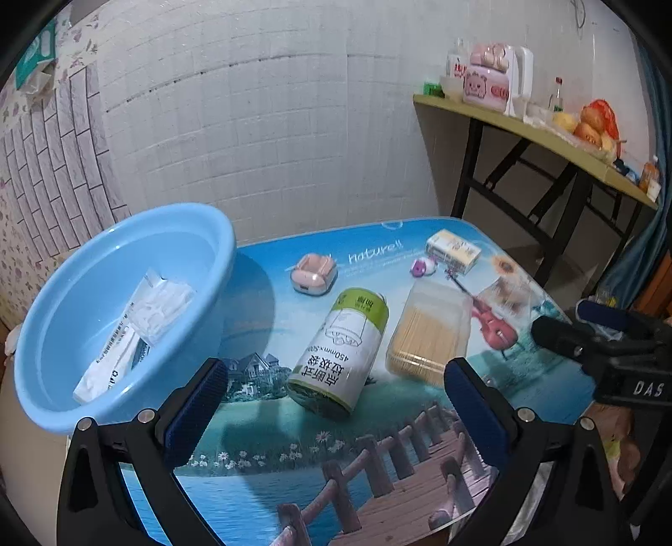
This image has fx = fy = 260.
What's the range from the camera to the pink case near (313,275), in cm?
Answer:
About 25.3cm.
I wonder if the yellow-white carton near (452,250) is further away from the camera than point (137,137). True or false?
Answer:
False.
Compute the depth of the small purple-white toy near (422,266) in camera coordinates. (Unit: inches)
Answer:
About 10.9in.
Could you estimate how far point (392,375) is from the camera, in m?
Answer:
About 0.197m.
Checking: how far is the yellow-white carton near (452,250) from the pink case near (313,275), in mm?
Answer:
About 173mm.
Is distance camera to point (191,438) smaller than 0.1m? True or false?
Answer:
True.
